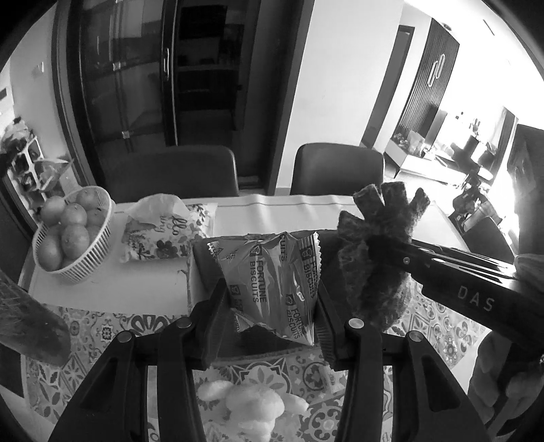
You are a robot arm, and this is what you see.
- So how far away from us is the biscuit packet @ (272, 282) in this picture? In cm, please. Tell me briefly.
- Close to 8.9 cm.
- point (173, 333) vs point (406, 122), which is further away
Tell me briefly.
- point (406, 122)
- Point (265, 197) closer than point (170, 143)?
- yes
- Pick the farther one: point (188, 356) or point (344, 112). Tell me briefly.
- Probably point (344, 112).
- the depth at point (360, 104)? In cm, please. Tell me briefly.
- Around 112.4 cm.
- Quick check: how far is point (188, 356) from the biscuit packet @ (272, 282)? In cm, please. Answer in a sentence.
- My estimate is 4.7 cm.
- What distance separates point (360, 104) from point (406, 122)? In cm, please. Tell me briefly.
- Just about 155.4 cm.
